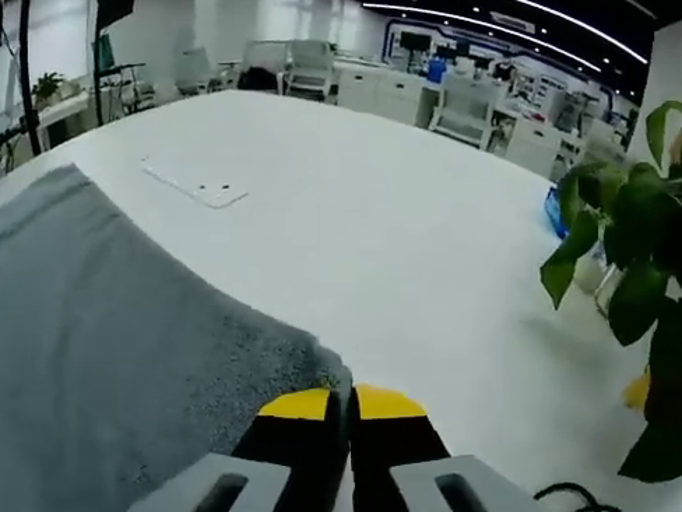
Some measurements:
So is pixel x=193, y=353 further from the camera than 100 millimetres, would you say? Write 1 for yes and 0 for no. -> 1
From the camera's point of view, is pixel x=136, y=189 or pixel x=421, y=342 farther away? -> Pixel x=136, y=189 is further away.
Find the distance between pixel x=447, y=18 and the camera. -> Maybe 4771 millimetres.
